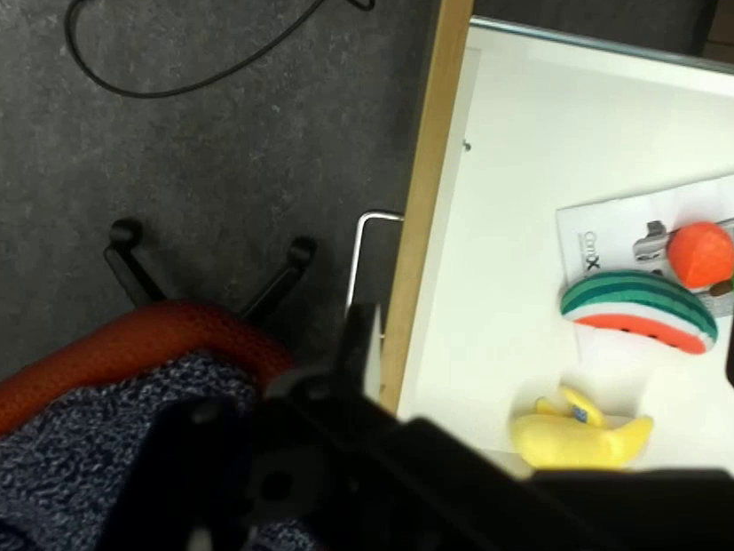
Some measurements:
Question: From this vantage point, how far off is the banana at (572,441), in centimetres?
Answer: 57.5

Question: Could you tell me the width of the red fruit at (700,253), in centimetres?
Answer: 5.1

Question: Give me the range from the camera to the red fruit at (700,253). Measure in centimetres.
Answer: 50.7

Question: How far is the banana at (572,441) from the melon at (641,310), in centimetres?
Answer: 14.3

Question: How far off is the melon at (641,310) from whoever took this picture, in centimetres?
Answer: 51.2

